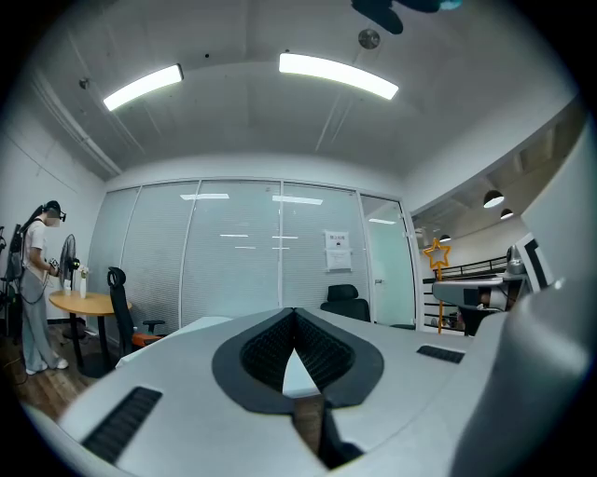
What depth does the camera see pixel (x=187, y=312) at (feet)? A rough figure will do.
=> Approximately 4 ft.
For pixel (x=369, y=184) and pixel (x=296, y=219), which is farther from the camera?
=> Pixel (x=369, y=184).
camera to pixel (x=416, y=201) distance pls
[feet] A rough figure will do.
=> Approximately 7 ft.
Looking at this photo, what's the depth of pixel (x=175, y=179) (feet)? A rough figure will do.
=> Approximately 5 ft.
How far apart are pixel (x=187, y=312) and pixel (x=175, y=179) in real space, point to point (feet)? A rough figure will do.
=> Approximately 6 ft.
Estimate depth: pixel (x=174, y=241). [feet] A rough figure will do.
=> Approximately 5 ft.
